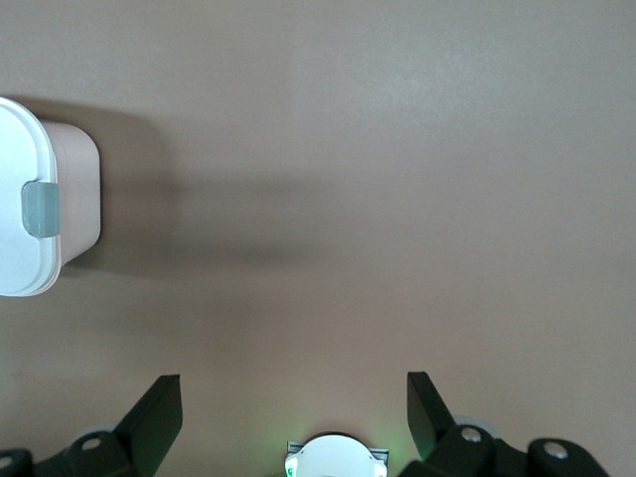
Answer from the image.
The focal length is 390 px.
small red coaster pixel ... Small red coaster not found.
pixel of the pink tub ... (77, 190)
